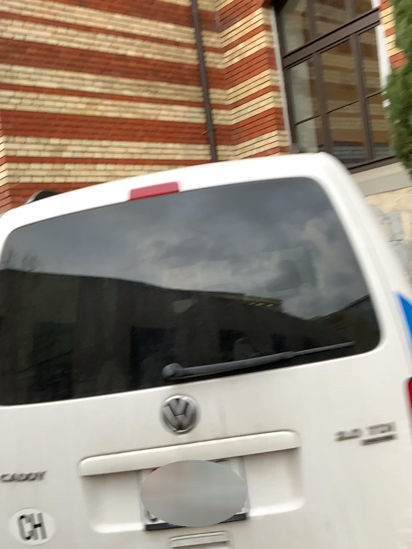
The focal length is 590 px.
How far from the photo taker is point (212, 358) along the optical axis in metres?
1.73

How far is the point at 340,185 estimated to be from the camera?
6.12 feet

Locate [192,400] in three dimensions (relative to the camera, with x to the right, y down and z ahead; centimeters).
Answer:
(-4, 36, 173)

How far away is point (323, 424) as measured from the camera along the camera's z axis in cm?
170

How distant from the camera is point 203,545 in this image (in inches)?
67.8

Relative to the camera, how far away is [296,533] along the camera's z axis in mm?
1701

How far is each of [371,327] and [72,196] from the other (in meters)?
1.05

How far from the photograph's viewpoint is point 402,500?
1713 mm

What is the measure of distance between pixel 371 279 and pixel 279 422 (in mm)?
500

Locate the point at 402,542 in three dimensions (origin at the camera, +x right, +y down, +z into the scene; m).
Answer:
(0.56, 0.77, 1.72)

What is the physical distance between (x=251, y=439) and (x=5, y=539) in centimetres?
84

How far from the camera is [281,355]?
5.64 ft

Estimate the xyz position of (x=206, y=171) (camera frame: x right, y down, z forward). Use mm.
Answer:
(2, -335, 1912)

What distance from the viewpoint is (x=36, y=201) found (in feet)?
6.57

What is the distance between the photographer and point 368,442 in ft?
5.60

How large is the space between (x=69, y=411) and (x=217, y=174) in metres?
0.86

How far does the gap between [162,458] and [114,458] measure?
0.14 metres
